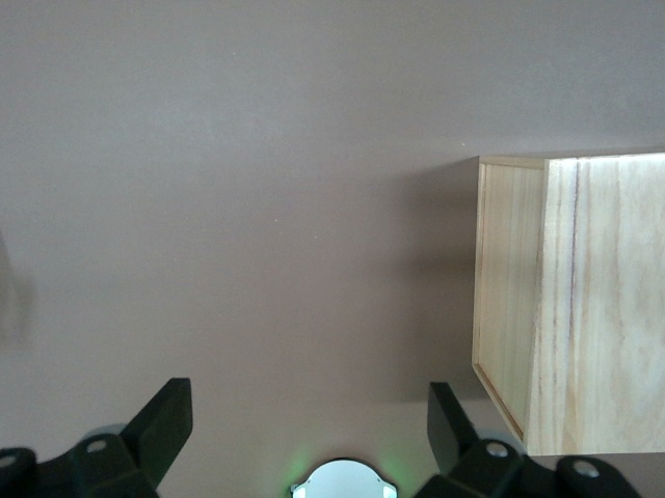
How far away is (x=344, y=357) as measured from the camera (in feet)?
2.216

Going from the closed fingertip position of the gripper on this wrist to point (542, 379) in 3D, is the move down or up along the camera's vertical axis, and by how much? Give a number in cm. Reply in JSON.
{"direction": "down", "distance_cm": 7.8}

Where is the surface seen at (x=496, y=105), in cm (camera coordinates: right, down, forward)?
(23.1, -21.3, 57.6)

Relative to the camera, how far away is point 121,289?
653 mm

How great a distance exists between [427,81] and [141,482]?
592 mm

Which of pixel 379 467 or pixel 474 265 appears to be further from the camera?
pixel 379 467

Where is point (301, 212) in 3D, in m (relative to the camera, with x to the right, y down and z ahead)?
(-0.052, -0.063, 0.618)

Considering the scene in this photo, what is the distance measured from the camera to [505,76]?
566 millimetres

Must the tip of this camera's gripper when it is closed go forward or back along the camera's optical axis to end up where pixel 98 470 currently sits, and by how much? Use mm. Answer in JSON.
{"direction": "back", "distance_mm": 69}

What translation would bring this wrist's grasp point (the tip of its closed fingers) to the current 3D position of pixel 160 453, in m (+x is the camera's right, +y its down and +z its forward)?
(-0.045, 0.001, -0.039)

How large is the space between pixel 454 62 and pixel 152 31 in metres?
0.427

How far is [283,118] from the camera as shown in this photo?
1.921 ft

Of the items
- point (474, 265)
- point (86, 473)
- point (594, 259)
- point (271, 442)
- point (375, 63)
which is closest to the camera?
point (86, 473)

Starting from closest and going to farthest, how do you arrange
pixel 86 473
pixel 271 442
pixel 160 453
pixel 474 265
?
1. pixel 86 473
2. pixel 160 453
3. pixel 474 265
4. pixel 271 442

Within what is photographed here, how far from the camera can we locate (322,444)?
0.717 meters

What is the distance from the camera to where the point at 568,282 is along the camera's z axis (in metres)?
0.417

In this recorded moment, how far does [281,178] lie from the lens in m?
0.606

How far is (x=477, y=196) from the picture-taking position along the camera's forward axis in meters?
0.607

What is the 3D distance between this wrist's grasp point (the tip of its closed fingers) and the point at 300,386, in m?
0.554

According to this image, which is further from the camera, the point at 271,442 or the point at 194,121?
the point at 271,442

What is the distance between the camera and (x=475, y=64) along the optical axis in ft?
1.848

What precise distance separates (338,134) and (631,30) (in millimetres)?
425

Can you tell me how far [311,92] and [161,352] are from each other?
487 mm

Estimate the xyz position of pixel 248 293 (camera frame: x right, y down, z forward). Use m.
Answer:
(-0.140, 0.064, 0.651)

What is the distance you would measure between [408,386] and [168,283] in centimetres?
43.5

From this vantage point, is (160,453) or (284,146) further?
(284,146)

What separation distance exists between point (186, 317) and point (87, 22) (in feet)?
1.490
